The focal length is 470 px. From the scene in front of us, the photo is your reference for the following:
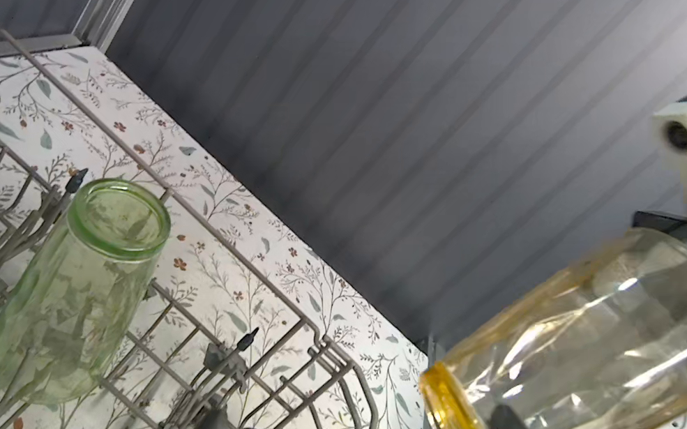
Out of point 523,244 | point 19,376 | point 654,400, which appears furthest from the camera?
point 523,244

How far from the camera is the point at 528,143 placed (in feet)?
2.195

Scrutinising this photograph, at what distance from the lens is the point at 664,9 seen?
56.7cm

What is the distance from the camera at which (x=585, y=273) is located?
22.8cm

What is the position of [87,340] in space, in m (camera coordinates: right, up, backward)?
(-0.168, -0.075, -0.323)

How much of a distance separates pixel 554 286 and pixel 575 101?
49.2cm

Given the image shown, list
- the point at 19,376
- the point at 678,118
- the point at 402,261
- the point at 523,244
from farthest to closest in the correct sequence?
the point at 402,261
the point at 523,244
the point at 19,376
the point at 678,118

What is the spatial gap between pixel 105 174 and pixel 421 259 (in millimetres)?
478

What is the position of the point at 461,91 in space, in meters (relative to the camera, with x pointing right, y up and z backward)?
(0.171, 0.169, -0.660)

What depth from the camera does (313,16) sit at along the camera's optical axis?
0.664 m

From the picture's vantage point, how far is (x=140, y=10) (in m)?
0.715

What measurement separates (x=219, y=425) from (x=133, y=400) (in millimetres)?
392

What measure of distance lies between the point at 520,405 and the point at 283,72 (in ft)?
1.958

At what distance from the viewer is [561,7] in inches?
23.25

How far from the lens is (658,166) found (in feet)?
2.114

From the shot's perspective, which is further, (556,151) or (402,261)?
(402,261)

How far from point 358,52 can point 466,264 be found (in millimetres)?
358

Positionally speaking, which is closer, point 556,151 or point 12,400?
point 12,400

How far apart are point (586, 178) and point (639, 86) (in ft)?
0.445

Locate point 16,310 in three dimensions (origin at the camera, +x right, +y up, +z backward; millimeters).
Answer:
(-207, -55, -311)

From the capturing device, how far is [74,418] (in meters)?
0.394

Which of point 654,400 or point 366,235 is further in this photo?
point 366,235

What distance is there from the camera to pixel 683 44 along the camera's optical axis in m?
0.578
